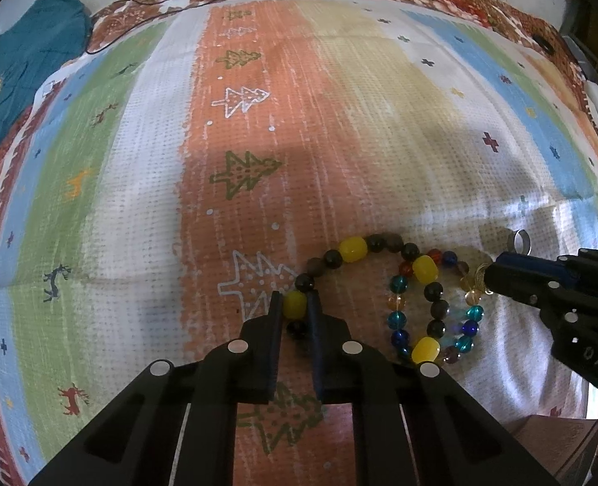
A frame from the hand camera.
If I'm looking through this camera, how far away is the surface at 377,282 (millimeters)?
121 millimeters.
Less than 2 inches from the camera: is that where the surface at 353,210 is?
No.
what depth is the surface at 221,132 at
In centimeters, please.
15.0 centimeters.
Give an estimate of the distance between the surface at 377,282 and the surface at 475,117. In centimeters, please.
17.6 centimeters.
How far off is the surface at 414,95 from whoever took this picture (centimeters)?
16.4 centimeters.
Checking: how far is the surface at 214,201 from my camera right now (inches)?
5.2 inches.
